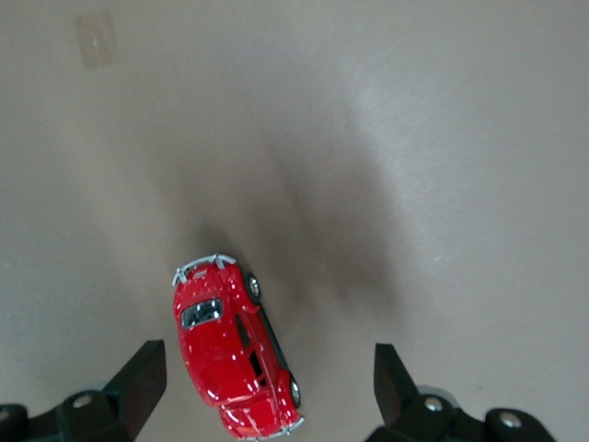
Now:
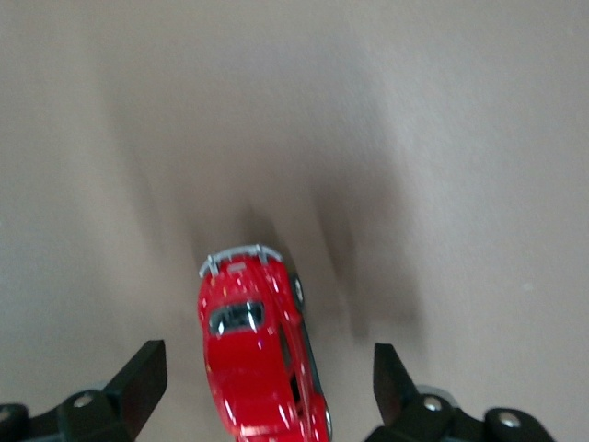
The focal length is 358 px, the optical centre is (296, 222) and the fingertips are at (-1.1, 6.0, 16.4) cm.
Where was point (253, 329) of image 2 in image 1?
[217, 321]
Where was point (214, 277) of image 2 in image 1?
[184, 284]
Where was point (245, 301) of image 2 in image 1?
[209, 300]
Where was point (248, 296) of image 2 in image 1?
[211, 296]
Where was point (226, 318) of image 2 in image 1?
[196, 314]
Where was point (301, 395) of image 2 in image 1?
[263, 369]
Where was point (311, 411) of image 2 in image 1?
[276, 382]
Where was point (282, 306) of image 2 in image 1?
[238, 300]
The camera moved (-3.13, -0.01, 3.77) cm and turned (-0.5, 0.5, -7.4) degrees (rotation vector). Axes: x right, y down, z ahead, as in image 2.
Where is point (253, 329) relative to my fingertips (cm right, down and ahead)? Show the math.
Same point in image 1: (217, 321)
Lens distortion: small
With the camera's turn undone = (217, 321) rotated by (0.5, -0.5, 7.4) degrees = (202, 307)
Disparity in x = 202 − 253 = -51 px
Pixels from centre = 202 − 296 = -94 px
Depth = (focal length × move right − pixels from centre × move ahead) ÷ disparity = (358 × (-3.13) − (-94) × 3.77) ÷ (-51) = (-1120.54 − (-354.38)) ÷ (-51) = -766.16 ÷ (-51) = 15.0 cm
Right of the camera = (x − centre x) × depth ÷ focal length = (253 − 296) × 15.0 ÷ 358 = -1.8 cm
Down from the camera = (y − centre y) × depth ÷ focal length = (329 − 222) × 15.0 ÷ 358 = 4.5 cm
From the fingertips = (right, down, depth) − fingertips = (-1.8, 4.5, 15.0) − (-1.1, 6.0, 16.4) = (-0.7, -1.5, -1.4) cm
Between the fingers? maybe
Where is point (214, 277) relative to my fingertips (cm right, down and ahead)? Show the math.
Same point in image 1: (184, 284)
Lens distortion: small
With the camera's turn undone = (184, 284) rotated by (0.5, -0.5, 7.4) degrees = (174, 266)
Disparity in x = 174 − 214 = -40 px
Pixels from centre = 174 − 296 = -122 px
Depth = (focal length × move right − pixels from centre × move ahead) ÷ disparity = (358 × (-3.13) − (-122) × 3.77) ÷ (-40) = (-1120.54 − (-459.94)) ÷ (-40) = -660.6 ÷ (-40) = 16.5 cm
Right of the camera = (x − centre x) × depth ÷ focal length = (214 − 296) × 16.5 ÷ 358 = -3.8 cm
Down from the camera = (y − centre y) × depth ÷ focal length = (277 − 222) × 16.5 ÷ 358 = 2.5 cm
From the fingertips = (right, down, depth) − fingertips = (-3.8, 2.5, 16.5) − (-1.1, 6.0, 16.4) = (-2.7, -3.5, 0.1) cm
Between the fingers? no
